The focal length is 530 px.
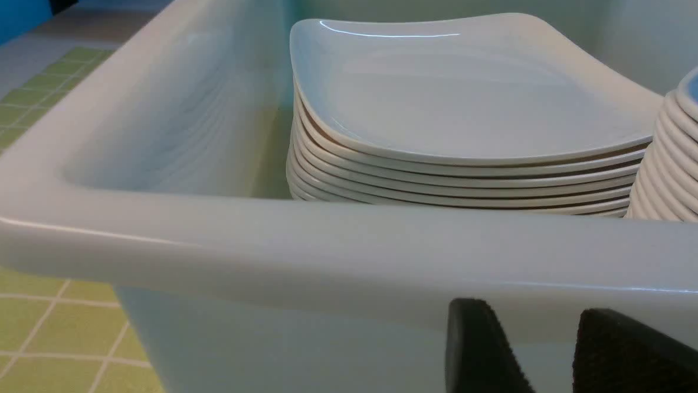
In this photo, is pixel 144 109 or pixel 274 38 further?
pixel 274 38

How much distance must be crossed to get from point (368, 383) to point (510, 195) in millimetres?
155

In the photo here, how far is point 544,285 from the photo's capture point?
12.3cm

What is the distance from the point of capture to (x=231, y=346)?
0.611 ft

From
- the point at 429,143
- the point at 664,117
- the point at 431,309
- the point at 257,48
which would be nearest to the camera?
the point at 431,309

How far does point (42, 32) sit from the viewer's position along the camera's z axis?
71.1cm

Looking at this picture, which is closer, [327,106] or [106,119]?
[106,119]

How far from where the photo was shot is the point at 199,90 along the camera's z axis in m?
0.278

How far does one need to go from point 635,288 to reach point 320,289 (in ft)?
0.236

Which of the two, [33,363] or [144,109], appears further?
[33,363]

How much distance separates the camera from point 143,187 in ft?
0.696

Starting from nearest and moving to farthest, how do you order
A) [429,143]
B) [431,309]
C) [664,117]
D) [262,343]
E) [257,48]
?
[431,309]
[262,343]
[664,117]
[429,143]
[257,48]

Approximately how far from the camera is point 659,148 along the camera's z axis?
23.3 cm

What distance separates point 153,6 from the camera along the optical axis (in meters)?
0.819

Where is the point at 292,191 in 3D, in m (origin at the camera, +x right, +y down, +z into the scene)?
(-0.036, -0.003, 0.338)

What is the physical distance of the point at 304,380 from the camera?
0.626 ft

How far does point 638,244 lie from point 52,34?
76.9 centimetres

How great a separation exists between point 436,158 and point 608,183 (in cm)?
9.7

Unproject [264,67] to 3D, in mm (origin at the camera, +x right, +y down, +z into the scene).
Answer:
(-67, -102, 424)

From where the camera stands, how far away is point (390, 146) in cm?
30.0

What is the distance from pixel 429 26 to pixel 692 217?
0.982 feet

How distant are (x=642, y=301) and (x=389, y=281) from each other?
0.056 m

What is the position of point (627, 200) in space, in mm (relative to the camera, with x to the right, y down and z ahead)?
(155, 2, 300)
